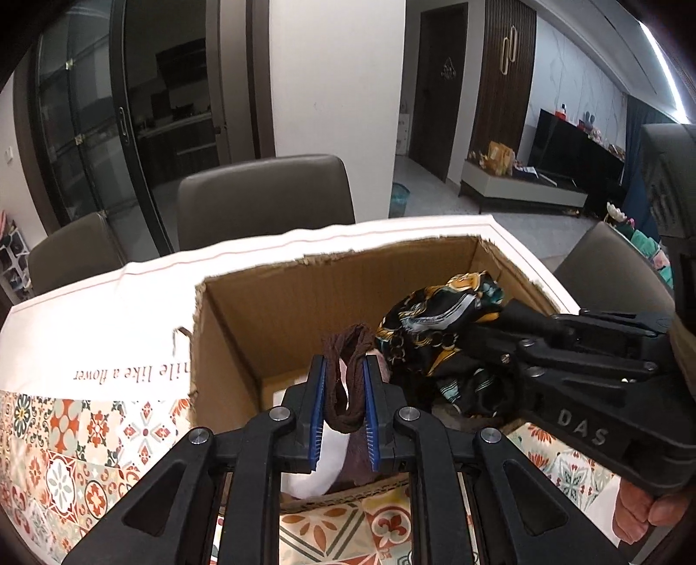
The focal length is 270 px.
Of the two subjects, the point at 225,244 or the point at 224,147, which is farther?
the point at 224,147

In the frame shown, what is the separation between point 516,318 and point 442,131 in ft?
9.90

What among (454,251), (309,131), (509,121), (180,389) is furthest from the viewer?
(509,121)

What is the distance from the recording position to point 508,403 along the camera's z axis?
0.360 feet

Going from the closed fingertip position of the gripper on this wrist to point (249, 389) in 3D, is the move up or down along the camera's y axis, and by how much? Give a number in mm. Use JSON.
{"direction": "down", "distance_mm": 52}

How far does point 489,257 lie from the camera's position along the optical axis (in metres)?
0.20

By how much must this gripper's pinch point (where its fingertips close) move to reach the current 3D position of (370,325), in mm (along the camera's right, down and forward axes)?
(24, -7, 122)

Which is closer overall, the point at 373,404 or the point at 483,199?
the point at 373,404

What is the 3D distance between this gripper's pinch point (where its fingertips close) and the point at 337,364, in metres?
0.02

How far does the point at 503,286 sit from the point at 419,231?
1.028ft

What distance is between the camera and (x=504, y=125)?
1810mm

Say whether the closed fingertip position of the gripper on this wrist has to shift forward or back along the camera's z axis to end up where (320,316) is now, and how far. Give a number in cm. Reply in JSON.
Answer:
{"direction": "forward", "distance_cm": 9.2}

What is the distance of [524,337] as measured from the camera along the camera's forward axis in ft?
0.34

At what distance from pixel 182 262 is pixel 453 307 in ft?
1.50

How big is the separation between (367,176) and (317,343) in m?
1.22

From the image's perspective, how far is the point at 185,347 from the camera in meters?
0.30

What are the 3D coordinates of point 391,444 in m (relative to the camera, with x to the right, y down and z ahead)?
(0.014, 0.044, 0.069)

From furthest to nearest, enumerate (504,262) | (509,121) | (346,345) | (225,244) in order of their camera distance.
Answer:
1. (509,121)
2. (225,244)
3. (504,262)
4. (346,345)

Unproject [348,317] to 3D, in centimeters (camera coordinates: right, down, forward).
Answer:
(0.3, 1.9, 23.3)

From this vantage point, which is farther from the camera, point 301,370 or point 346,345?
point 301,370

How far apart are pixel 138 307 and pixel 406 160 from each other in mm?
3440

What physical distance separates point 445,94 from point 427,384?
3.05 metres

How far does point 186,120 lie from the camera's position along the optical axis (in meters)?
2.10

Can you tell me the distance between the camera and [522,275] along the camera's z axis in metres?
0.18

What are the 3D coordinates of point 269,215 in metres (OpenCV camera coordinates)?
(-0.152, -0.160, 0.505)

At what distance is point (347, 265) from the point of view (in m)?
0.19

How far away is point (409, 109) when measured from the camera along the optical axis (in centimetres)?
274.7
